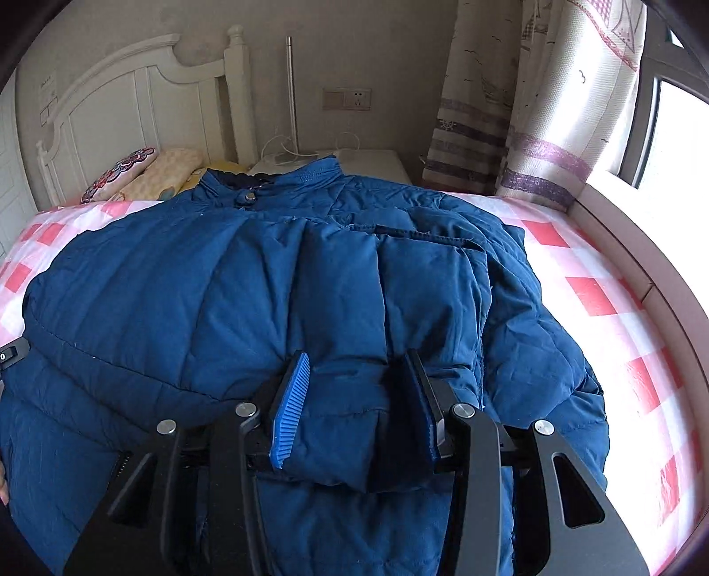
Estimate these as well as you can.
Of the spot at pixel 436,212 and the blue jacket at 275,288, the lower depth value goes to the blue jacket at 275,288.
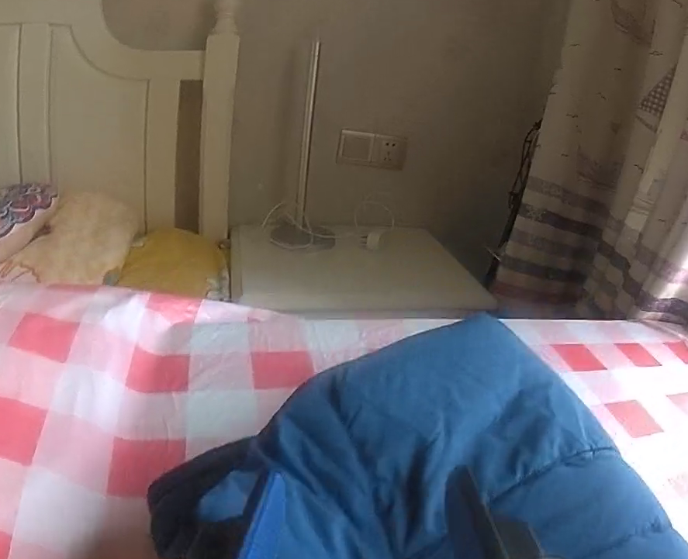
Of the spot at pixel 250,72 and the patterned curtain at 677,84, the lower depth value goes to the patterned curtain at 677,84.
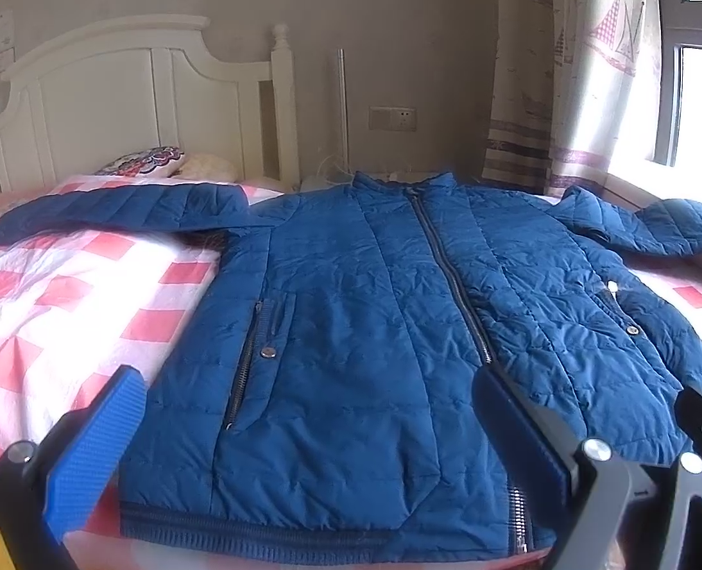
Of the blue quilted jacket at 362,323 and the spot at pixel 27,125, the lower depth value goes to the blue quilted jacket at 362,323.
